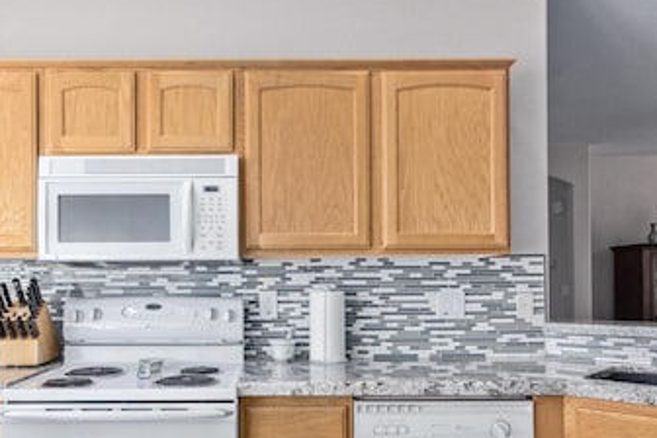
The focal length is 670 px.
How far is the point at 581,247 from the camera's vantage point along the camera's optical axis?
6.55 metres

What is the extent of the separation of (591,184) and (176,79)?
5.92 meters

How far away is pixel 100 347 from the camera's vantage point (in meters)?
2.55

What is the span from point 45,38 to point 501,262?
6.89ft

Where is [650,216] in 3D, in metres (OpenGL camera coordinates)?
(3.32, 0.00, -7.34)

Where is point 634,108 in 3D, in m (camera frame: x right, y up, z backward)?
(2.38, 0.85, -5.61)

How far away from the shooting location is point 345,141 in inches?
98.4

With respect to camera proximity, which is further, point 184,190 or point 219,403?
point 184,190

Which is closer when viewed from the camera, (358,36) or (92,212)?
(92,212)

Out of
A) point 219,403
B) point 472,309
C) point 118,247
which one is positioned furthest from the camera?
point 472,309

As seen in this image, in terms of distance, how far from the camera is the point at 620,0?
3.51 meters

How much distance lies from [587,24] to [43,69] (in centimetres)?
280

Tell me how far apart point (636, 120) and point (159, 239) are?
491cm

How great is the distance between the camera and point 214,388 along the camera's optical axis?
200cm

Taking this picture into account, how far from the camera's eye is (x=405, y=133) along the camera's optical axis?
2.51m

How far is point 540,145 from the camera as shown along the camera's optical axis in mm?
2871

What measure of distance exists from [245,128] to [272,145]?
0.12 metres

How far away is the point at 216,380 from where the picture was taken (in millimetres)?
2118

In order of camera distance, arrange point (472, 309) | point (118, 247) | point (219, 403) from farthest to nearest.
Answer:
point (472, 309) → point (118, 247) → point (219, 403)

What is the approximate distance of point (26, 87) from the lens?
2.39m

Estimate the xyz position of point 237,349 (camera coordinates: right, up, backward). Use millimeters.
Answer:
(-366, -520, -2598)

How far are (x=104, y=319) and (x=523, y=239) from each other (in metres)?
1.73
